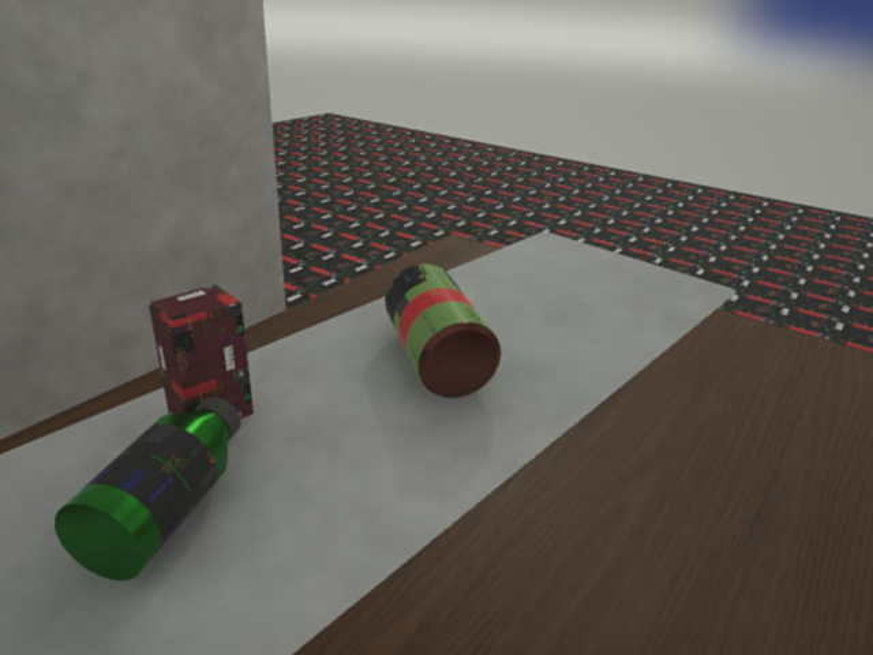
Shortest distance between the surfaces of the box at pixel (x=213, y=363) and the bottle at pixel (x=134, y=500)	0.009 metres
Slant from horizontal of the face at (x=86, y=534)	90°
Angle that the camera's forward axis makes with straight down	62°
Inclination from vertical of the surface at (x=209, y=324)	0°
